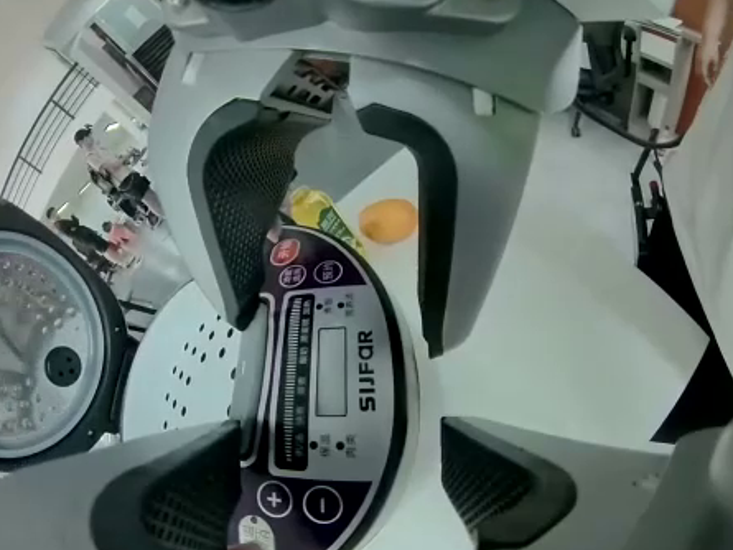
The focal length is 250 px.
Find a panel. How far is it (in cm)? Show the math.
Pixel: (325, 381)
Edge pixels: (331, 328), (331, 415)
Apparent span = 415 − 328 = 87 px
Physical span ≈ 3.9 cm
Depth = focal length × physical span ÷ apparent span = 250 × 3.9 ÷ 87 = 11.2 cm
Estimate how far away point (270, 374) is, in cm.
11.0
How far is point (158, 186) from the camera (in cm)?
9.1
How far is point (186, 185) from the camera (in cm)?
8.8
